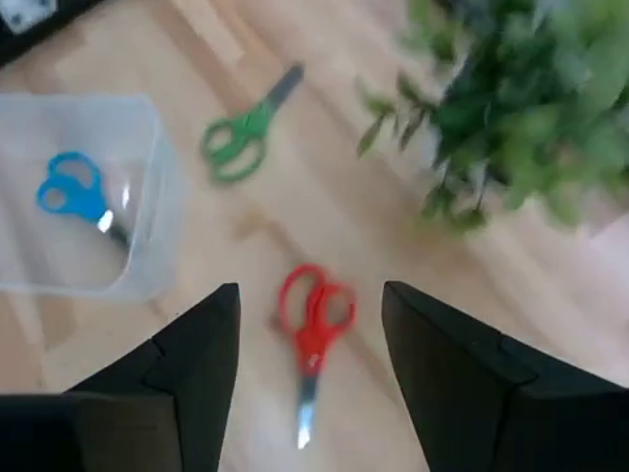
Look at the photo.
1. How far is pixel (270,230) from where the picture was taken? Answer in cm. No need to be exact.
approximately 34cm
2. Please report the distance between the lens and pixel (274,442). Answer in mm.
approximately 297mm
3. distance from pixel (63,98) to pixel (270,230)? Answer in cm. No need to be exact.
approximately 25cm
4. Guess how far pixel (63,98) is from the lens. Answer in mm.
approximately 392mm
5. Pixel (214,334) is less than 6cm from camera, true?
no
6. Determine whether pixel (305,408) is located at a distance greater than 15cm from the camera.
yes
